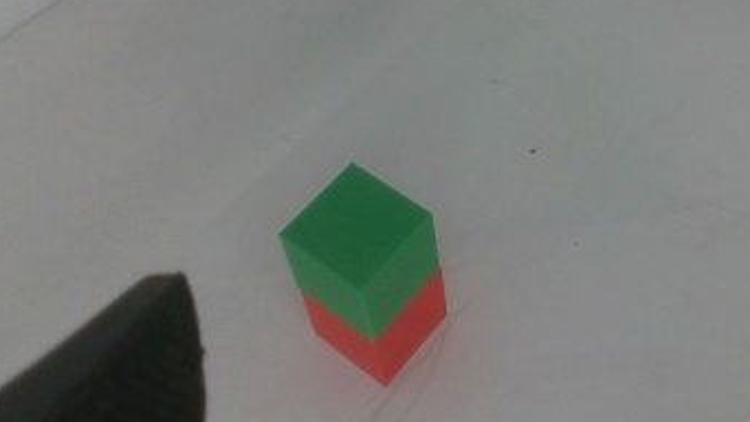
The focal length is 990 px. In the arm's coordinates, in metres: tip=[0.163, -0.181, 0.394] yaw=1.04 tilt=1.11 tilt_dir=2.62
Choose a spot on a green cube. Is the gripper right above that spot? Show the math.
Green cube: at (359, 238)
Where the gripper would land: below the picture
Gap right in the picture: about -0.063 m
Gap up in the picture: about 0.189 m
Picture right, in the arm's axes = (cos(yaw), sin(yaw)) = (cos(1.04), sin(1.04)) = (0.506, 0.862)
Picture up, in the arm's axes = (-sin(yaw), cos(yaw)) = (-0.862, 0.506)
Move = gap right * picture right + gap up * picture up = -0.063 * (0.506, 0.862) + 0.189 * (-0.862, 0.506) = (-0.195, 0.041) m
Target = tip + move = (0.163, -0.181) + (-0.195, 0.041) = (-0.032, -0.140) m
Length of the move = sqrt((-0.195)^2 + 0.041^2) = 0.199 m
Lined up (within 0.02 m)? 0.199 >= 0.02, so no
